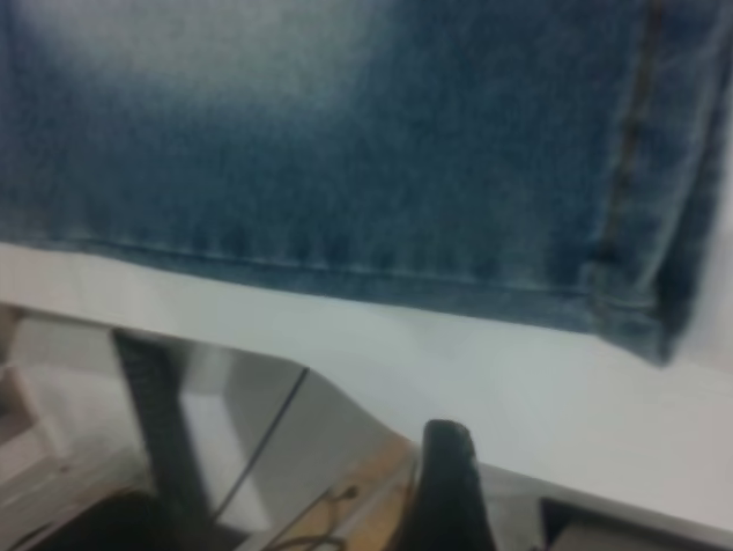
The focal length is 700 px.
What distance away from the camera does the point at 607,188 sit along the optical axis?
0.162 metres

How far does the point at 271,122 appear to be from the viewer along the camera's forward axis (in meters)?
0.221

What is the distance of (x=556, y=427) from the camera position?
0.655 feet

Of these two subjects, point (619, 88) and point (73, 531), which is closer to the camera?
point (619, 88)

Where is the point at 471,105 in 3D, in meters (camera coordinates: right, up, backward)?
(0.026, 0.042, -0.176)

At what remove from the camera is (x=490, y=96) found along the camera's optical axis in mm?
172

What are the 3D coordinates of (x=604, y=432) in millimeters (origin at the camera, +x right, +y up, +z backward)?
(64, -42, -190)

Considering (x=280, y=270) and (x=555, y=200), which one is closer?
(x=555, y=200)

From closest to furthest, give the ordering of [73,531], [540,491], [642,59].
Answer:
[642,59], [540,491], [73,531]

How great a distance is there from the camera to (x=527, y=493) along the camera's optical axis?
21.6 centimetres

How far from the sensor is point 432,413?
0.750 ft

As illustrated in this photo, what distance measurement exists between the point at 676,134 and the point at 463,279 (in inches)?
2.69

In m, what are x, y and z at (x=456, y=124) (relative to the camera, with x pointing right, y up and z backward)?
(0.023, 0.039, -0.181)

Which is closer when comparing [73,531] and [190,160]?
[190,160]

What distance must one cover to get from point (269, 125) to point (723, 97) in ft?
0.425

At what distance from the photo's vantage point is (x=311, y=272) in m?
0.233

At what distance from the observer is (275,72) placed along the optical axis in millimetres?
212

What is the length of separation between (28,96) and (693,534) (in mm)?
288

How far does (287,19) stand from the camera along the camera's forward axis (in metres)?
0.201

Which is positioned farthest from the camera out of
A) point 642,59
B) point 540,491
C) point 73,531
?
point 73,531

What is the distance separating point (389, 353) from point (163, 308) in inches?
4.83

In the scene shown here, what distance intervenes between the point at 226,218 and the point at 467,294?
96mm

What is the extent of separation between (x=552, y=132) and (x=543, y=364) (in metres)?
0.064
